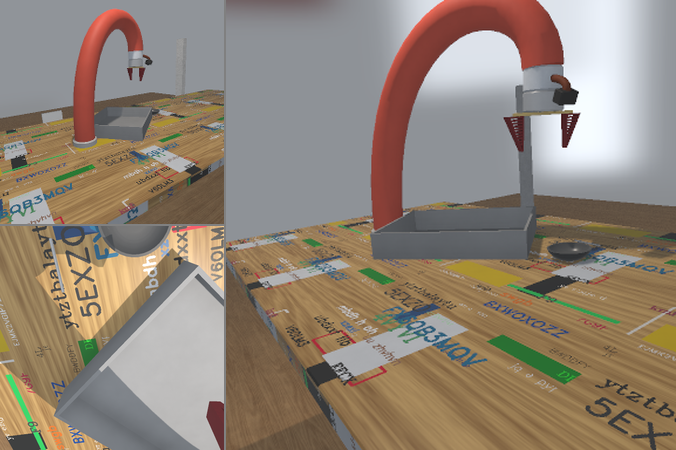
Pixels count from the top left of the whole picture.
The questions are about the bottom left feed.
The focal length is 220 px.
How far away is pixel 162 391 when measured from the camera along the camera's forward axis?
0.33m

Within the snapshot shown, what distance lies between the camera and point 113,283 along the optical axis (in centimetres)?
27.0

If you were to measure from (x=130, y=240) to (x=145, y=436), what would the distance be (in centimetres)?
31.5

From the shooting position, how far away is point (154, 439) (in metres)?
0.38

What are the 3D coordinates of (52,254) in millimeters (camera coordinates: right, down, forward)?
(-70, -98, 259)

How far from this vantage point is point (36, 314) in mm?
292

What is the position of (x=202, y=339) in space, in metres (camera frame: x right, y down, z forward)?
(0.126, 0.002, 0.292)

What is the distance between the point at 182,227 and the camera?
23.9 cm

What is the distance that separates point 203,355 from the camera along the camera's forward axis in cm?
30.3

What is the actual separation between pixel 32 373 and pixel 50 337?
6.9 cm

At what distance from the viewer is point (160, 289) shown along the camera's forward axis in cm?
25.8

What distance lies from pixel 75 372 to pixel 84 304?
10.8 centimetres

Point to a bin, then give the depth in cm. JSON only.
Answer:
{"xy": [189, 375], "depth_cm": 31.8}

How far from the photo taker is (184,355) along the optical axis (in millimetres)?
304
